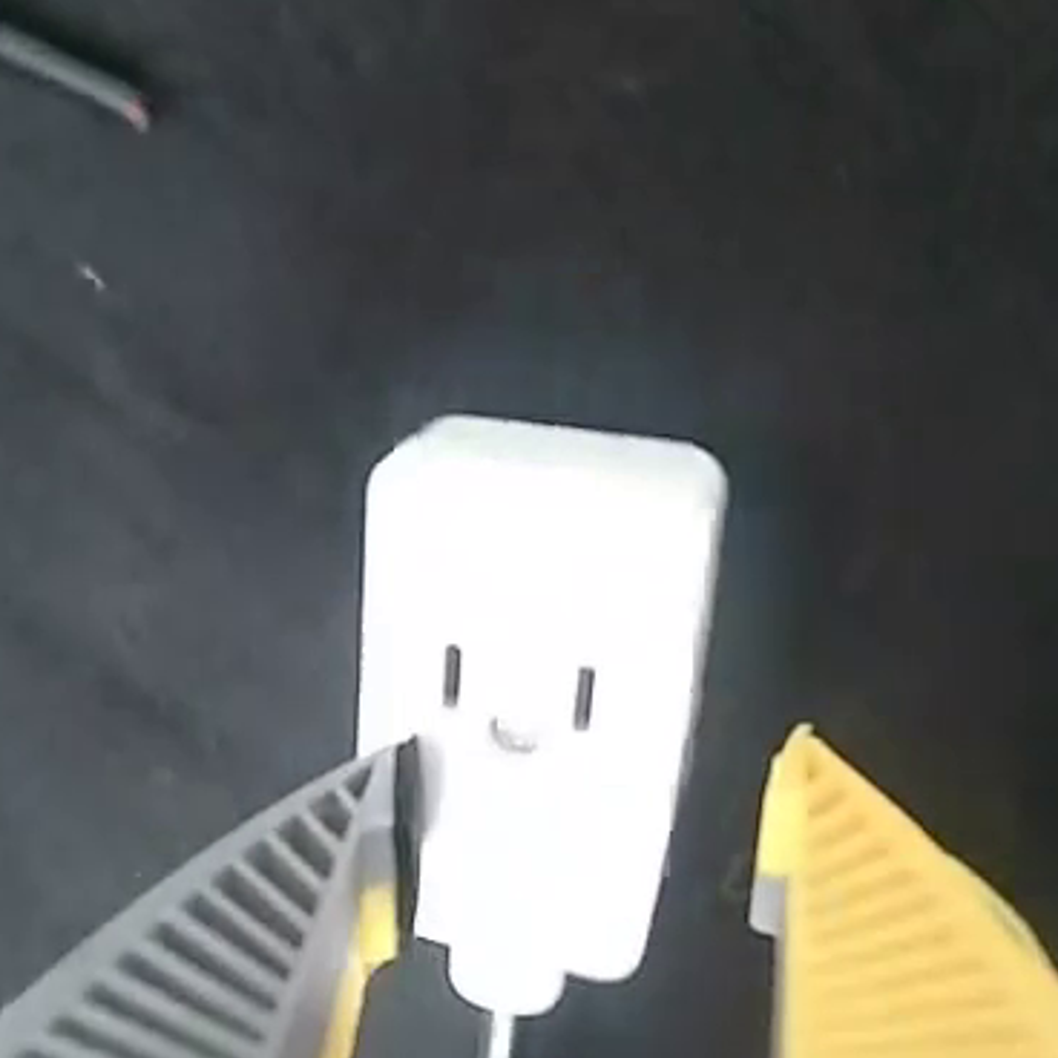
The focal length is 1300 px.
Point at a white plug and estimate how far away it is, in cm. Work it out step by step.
Position in the image: (539, 559)
Endpoints: (486, 1007), (554, 428)
Size in pixels = sqrt((554 - 486)^2 + (1007 - 428)^2) = 583 px
Physical size ≈ 5.6 cm
Distance from the camera = focal length * physical size / size in pixels = 1300 * 5.6 / 583 = 12.5 cm
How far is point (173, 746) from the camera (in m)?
0.143
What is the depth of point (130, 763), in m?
0.143
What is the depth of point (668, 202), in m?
0.123
